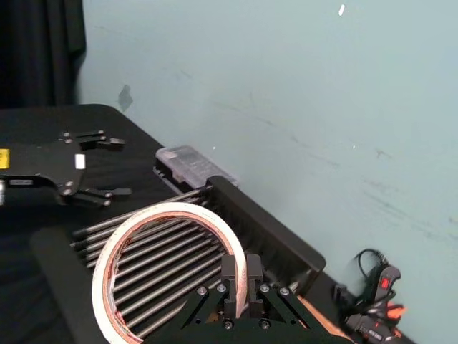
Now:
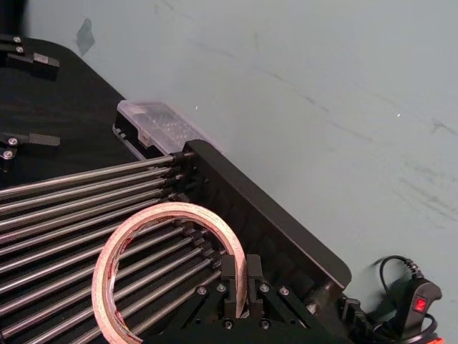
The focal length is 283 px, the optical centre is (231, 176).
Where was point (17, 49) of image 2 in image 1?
[101, 138]
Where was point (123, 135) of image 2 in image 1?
[162, 174]
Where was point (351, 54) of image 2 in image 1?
[317, 106]
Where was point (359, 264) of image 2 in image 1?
[345, 259]
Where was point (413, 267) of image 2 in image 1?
[380, 256]
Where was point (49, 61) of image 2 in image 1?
[119, 141]
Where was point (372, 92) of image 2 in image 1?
[334, 131]
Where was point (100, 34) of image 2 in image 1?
[137, 95]
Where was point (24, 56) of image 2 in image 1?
[105, 141]
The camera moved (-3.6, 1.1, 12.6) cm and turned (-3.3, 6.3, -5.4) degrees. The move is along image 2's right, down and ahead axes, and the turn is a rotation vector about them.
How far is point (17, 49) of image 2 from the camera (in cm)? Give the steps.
Match in image 1: (101, 138)
Lens distortion: small
With the camera's turn undone = (101, 138) rotated by (3.3, -6.3, 5.4) degrees = (65, 104)
Parallax in y = 104 - 49 = 55 px
Pixels from centre = 104 - 176 = -72 px
Depth = (focal length * move down - pixels from centre * move ahead) / parallax = (283 * 1.1 - (-72) * 12.6) / 55 = (311.3 - (-907.2)) / 55 = 1218.5 / 55 = 22.2 cm
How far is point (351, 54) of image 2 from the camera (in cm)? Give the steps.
Match in image 1: (317, 106)
Lens distortion: small
With the camera's turn undone = (317, 106) rotated by (3.3, -6.3, 5.4) degrees = (292, 98)
Parallax in x = 292 - 351 = -59 px
Pixels from centre = 292 - 231 = 61 px
Depth = (focal length * move right - pixels from centre * move ahead) / parallax = (283 * (-3.6) - 61 * 12.6) / (-59) = (-1018.8 - 768.6) / (-59) = -1787.4 / (-59) = 30.3 cm
